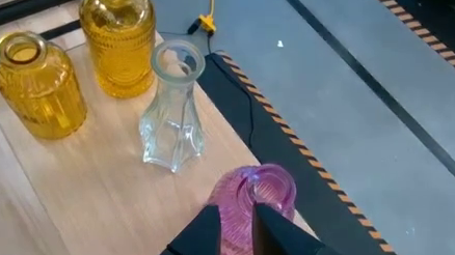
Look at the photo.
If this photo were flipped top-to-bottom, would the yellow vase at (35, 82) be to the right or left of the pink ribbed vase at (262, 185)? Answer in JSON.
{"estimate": "left"}

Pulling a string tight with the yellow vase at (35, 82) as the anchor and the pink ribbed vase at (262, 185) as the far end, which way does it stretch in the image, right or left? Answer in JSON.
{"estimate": "right"}

